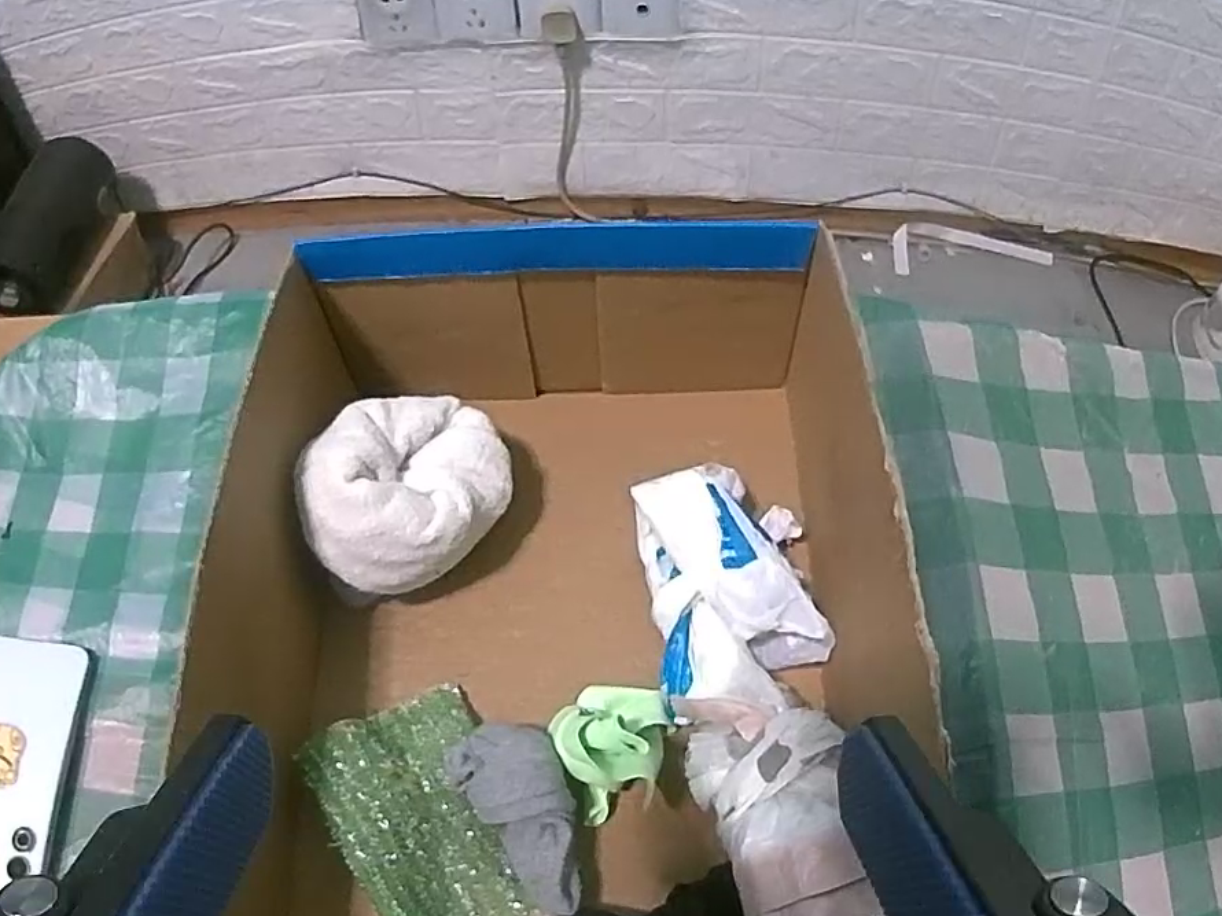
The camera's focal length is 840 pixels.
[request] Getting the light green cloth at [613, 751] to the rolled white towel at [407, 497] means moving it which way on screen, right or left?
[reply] left
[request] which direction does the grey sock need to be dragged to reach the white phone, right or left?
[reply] left
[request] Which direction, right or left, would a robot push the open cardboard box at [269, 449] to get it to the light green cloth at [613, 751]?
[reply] right
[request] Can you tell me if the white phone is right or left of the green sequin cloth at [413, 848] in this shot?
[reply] left
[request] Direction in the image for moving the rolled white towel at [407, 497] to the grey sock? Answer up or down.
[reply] down
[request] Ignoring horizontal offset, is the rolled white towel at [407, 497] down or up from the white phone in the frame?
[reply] up
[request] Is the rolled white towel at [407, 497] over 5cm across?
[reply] yep
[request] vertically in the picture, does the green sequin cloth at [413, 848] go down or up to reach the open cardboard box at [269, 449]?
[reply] up
